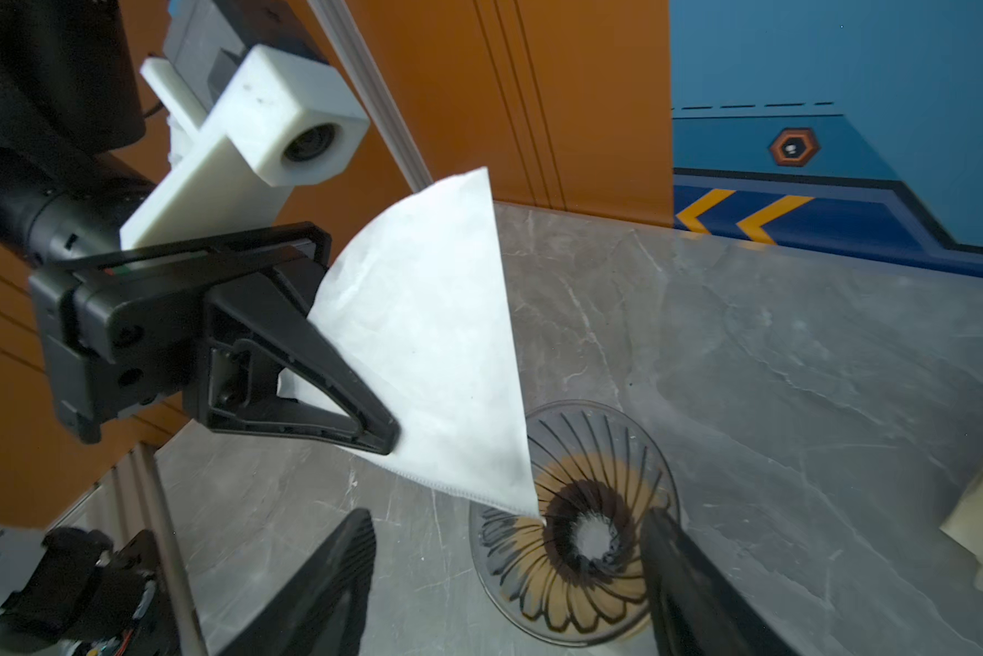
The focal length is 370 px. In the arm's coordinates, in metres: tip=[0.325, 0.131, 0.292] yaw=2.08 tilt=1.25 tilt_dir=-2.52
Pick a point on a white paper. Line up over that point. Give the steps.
White paper: pixel (410, 307)
Spot straight below the gripper: (586, 604)
Gap right in the picture ≈ -0.027 m
Gap up in the picture ≈ 0.060 m
Picture right, in the arm's axes = (cos(yaw), sin(yaw)) = (cos(2.08), sin(2.08)) = (-0.487, 0.873)
Picture up, in the arm's axes = (-sin(yaw), cos(yaw)) = (-0.873, -0.487)
Move = gap right × picture right + gap up × picture up = -0.027 × (-0.487, 0.873) + 0.060 × (-0.873, -0.487) = (-0.039, -0.053) m
Goal = tip + move = (0.325, 0.131) + (-0.039, -0.053) = (0.286, 0.078) m
Length of the move = √((-0.039)² + (-0.053)²) = 0.066 m
Lined up to begin with (within 0.02 m)? 0.066 ≥ 0.02, so no
